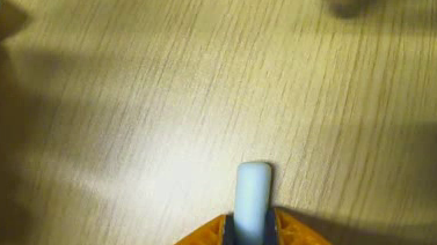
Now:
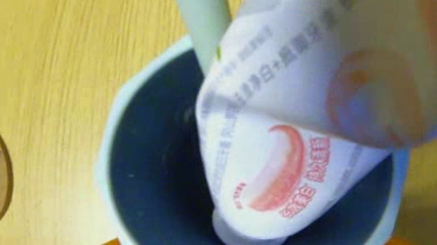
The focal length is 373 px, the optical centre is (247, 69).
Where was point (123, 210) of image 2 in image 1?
moved
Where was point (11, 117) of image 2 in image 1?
out of view
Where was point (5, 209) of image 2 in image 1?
out of view
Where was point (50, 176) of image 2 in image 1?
out of view
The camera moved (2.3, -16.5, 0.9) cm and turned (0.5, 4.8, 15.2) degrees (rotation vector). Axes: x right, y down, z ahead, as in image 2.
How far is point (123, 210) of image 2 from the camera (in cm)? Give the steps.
Match in image 1: it moved, so can't triangulate
Depth by eye: about 9.0 cm
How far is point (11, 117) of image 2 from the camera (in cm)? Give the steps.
Match in image 1: out of view, so can't triangulate
Depth by eye: about 19.8 cm
